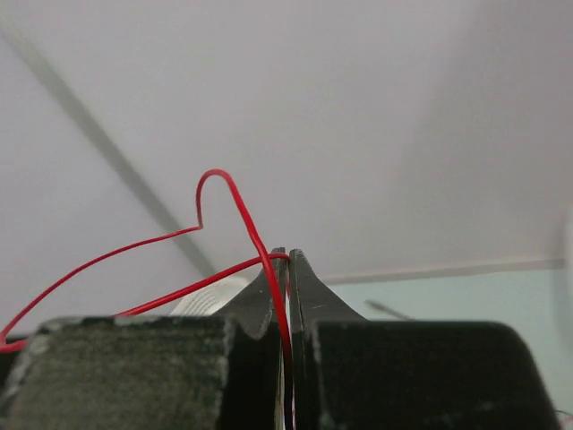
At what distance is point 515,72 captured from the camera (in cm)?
46.5

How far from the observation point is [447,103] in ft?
1.714

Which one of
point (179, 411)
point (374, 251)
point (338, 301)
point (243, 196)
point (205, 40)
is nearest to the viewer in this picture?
point (179, 411)

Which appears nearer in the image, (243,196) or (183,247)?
(243,196)

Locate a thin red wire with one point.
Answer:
[239, 202]

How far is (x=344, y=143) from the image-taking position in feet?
2.075

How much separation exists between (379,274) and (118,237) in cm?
63.4

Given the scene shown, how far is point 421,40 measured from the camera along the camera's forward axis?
485 mm

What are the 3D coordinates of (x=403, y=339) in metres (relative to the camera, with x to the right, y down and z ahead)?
(0.011, 0.011, 0.033)

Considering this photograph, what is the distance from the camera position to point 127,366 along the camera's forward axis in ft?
0.103

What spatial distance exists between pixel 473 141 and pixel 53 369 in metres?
0.610

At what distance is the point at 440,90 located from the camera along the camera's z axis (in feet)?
1.689

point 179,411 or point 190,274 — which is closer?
point 179,411

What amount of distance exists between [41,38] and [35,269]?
49.8cm

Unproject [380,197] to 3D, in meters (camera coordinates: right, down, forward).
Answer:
(0.174, -0.038, 0.674)

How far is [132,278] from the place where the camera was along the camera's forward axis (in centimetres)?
86.7

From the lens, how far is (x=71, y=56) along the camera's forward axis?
75.4 centimetres

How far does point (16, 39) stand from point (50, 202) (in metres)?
0.354
